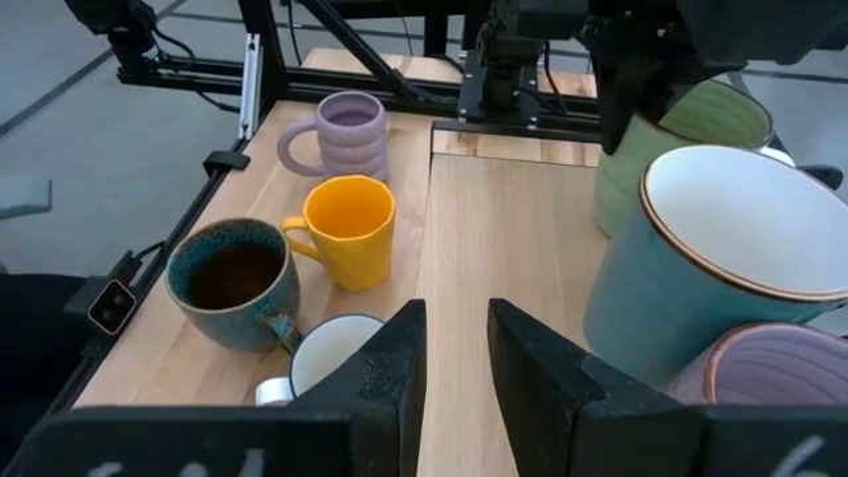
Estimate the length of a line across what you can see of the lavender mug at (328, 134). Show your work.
True size ≈ 11.8 cm
Endpoints: (284, 132), (385, 137)
Size in the image = sqrt((385 - 284)^2 + (137 - 132)^2) = 101 px
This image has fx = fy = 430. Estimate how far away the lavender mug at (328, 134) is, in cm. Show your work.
Distance from the camera = focal length * true size / size in the image = 430 * 11.8 / 101 = 50.2 cm
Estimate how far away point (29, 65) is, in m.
2.296
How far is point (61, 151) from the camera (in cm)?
185.5
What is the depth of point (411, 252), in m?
0.509
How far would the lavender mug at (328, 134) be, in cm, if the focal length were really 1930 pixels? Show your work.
Distance from the camera = focal length * true size / size in the image = 1930 * 11.8 / 101 = 225.5 cm
